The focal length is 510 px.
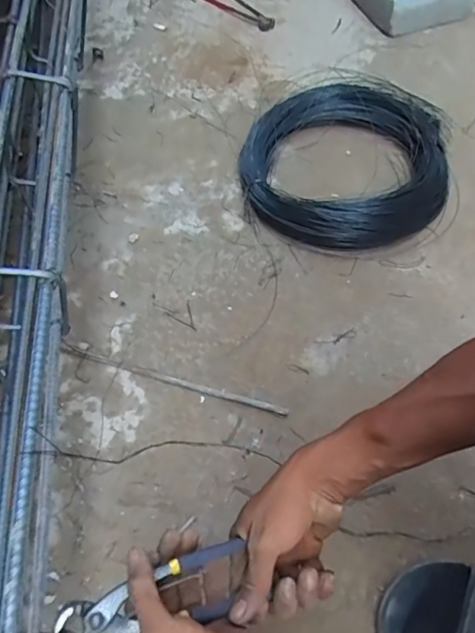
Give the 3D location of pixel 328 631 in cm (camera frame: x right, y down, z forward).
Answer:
(8.7, 30.0, 49.1)

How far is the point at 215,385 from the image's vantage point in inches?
24.25

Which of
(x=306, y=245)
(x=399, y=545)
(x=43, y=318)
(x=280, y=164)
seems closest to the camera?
(x=43, y=318)

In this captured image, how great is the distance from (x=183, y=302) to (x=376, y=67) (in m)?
0.570

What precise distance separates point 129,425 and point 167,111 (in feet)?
1.811

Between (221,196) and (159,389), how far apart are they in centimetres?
32.3

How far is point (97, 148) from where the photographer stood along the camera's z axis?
0.832 m

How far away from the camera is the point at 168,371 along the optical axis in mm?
631

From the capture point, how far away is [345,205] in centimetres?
67.2

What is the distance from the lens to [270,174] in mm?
784

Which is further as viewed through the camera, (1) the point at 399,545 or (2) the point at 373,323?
(2) the point at 373,323

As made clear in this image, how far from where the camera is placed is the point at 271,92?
0.901 m

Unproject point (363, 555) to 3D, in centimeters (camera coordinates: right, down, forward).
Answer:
(12.6, 24.0, 51.7)

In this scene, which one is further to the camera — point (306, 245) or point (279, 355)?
point (306, 245)

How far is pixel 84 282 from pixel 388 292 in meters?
0.411

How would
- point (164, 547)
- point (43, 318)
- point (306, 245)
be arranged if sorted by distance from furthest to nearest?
point (306, 245) > point (164, 547) > point (43, 318)

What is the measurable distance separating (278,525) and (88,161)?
2.081 feet

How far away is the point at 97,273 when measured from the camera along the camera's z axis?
71.5 centimetres

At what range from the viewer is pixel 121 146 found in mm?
843

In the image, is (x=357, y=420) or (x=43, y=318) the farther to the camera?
(x=357, y=420)

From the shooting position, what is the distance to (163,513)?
0.547 m

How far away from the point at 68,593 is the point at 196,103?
749 millimetres

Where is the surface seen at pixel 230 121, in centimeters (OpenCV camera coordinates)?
(-1.1, -32.4, 84.9)
